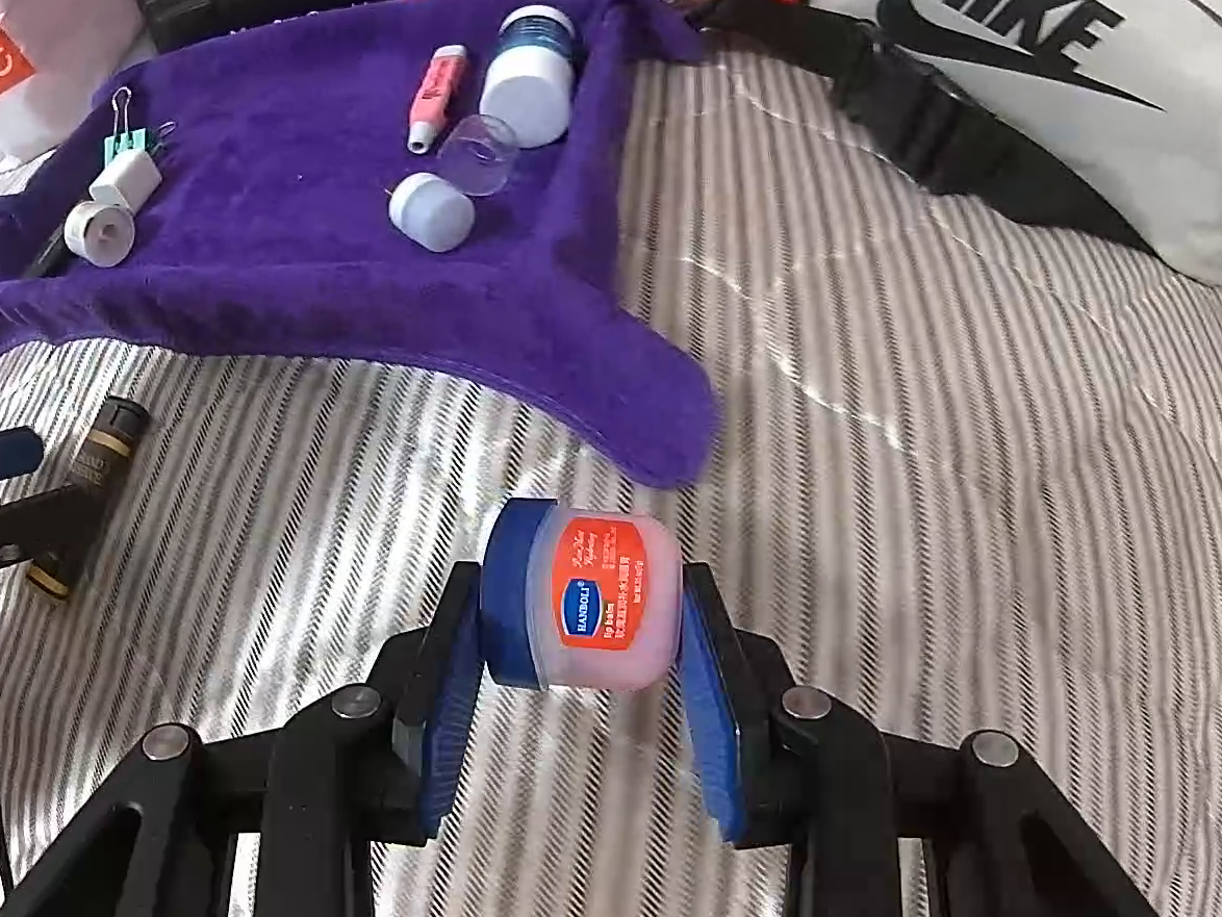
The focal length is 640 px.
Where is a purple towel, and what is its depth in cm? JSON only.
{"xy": [264, 244], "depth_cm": 23.0}
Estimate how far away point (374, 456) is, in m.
0.181
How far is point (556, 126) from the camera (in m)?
0.232
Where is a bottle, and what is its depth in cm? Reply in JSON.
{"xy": [530, 74], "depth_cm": 21.5}
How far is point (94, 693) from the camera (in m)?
0.144
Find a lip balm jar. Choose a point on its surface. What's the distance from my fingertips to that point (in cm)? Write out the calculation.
Where the fingertips would meet: at (587, 593), depth ≈ 12.9 cm
Lip balm jar: at (582, 591), depth ≈ 10.5 cm
Ahead = object depth - fingertip depth = 10.5 - 12.9 = -2.4 cm
Right of the fingertips ≈ -0.1 cm
Down from the fingertips ≈ -0.7 cm
Distance = √(ahead² + right² + down²) = √((-2.4)² + (-0.1)² + (-0.7)²) = 2.5 cm
